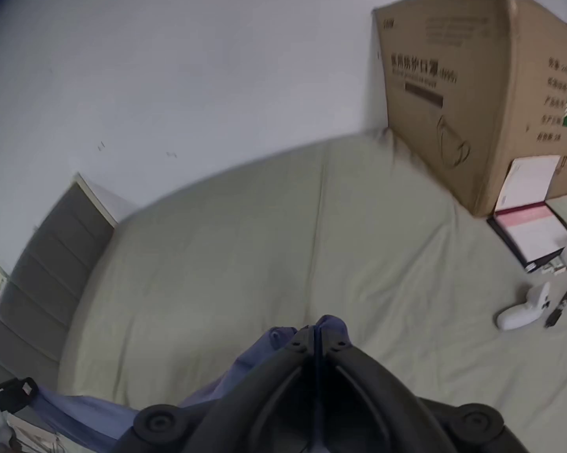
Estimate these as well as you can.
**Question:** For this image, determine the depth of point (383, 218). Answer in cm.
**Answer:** 46.7 cm

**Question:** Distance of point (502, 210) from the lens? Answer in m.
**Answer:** 0.343 m

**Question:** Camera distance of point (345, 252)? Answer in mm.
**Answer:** 437 mm

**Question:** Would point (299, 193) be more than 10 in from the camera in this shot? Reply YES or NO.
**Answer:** YES

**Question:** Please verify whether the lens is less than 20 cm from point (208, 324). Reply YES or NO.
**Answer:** NO

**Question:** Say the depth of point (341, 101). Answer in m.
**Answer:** 0.767 m

